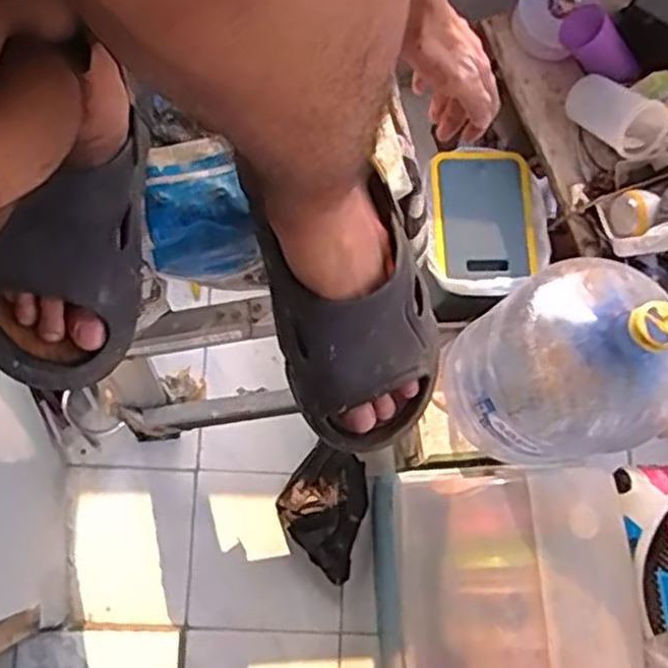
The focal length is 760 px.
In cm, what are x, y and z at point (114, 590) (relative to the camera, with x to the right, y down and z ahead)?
(-42.3, 49.4, 144.6)

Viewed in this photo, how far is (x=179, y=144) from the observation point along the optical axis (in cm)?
60.6

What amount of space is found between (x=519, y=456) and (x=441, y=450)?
0.515ft

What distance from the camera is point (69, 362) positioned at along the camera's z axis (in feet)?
1.731

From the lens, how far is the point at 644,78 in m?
1.298

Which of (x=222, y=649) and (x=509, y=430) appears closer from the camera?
(x=509, y=430)

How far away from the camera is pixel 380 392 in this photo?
57.2 centimetres

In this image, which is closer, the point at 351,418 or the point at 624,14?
the point at 351,418

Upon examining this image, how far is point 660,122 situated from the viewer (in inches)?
47.11

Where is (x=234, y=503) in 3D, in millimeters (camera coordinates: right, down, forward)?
(-199, 338, 1501)

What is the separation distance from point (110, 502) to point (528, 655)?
832 millimetres

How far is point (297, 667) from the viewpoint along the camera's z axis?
1451 millimetres

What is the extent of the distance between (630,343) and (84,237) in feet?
2.246

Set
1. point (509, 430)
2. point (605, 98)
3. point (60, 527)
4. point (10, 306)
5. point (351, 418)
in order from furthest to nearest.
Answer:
point (60, 527), point (605, 98), point (509, 430), point (351, 418), point (10, 306)

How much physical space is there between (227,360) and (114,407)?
0.362 metres

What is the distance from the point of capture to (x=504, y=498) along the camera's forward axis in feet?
3.640

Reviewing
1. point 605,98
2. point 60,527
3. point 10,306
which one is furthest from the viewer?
point 60,527

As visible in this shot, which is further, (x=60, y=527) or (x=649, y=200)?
(x=60, y=527)

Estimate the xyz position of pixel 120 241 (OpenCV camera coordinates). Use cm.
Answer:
(-15.2, -6.6, 53.2)

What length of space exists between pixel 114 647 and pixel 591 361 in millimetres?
1036

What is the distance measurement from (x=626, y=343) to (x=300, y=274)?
1.870ft

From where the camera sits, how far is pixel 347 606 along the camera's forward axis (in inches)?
57.30

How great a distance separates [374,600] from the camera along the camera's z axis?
145.5cm
